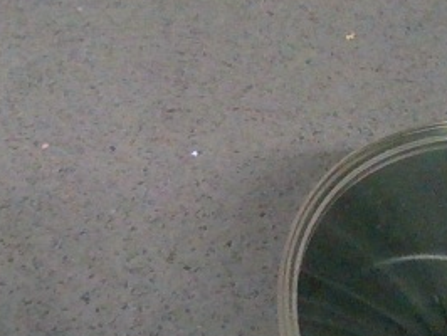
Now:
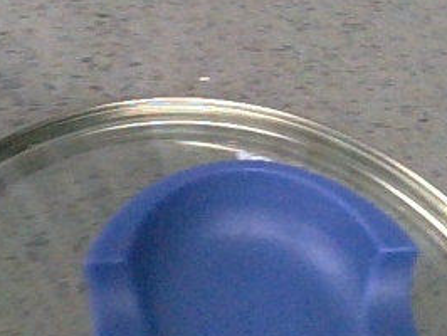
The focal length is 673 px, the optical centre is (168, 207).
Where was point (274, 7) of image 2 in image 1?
[15, 173]
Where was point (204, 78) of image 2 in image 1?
out of view
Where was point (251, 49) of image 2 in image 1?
[2, 208]
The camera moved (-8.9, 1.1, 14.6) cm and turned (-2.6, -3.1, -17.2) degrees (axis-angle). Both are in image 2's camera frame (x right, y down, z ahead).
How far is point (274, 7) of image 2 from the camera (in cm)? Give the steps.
In image 1: (15, 173)
Lens distortion: small
Corrected for the turn = (15, 173) rotated by (2.6, 3.1, 17.2) degrees = (73, 105)
Shift in x = 73 − 274 = -201 px
Pixels from centre = 73 − 168 = -95 px
Depth = (focal length × move right − pixels from centre × move ahead) ÷ shift = (673 × (-8.9) − (-95) × 14.6) ÷ (-201) = (-5989.7 − (-1387)) ÷ (-201) = -4602.7 ÷ (-201) = 22.9 cm
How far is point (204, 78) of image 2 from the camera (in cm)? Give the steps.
In image 1: out of view, so can't triangulate
Depth by eye ≈ 20.2 cm
